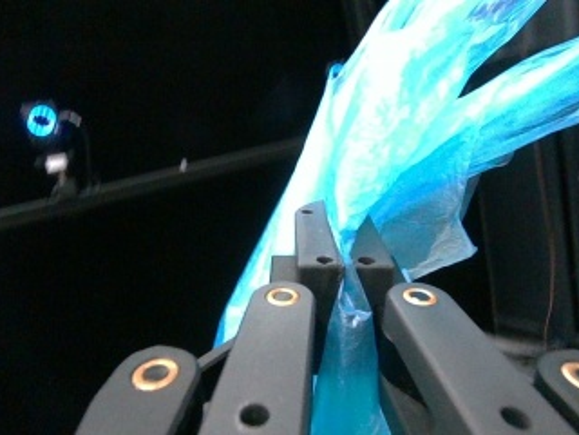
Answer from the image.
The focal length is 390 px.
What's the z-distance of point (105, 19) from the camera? Roughly 1001 millimeters
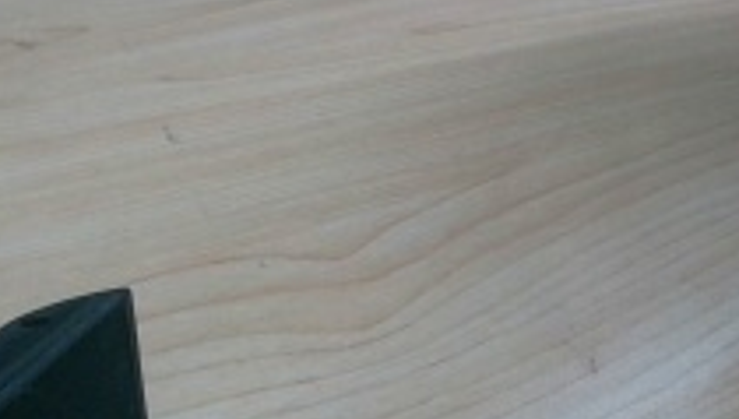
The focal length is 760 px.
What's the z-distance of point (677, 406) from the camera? Roughly 147 millimeters
